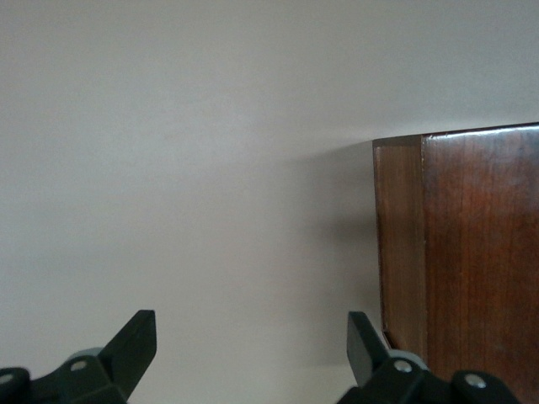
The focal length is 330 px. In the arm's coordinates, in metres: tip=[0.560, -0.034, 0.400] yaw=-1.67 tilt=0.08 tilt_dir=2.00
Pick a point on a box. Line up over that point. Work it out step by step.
Box: at (481, 252)
Where the gripper would land: (283, 210)
Offset right in the image ≈ 0.219 m
Offset up in the image ≈ -0.015 m
Image right, in the arm's axes = (cos(yaw), sin(yaw)) = (cos(-1.67), sin(-1.67)) = (-0.099, -0.995)
Image up, in the arm's axes = (-sin(yaw), cos(yaw)) = (0.995, -0.099)
Move = offset right × image right + offset up × image up = 0.219 × (-0.099, -0.995) + (-0.015) × (0.995, -0.099) = (-0.037, -0.216) m
New position = tip + move = (0.560, -0.034) + (-0.037, -0.216) = (0.523, -0.250) m
Distance to move = √((-0.037)² + (-0.216)²) = 0.219 m
Lined up already (within 0.02 m)? 0.219 ≥ 0.02, so no
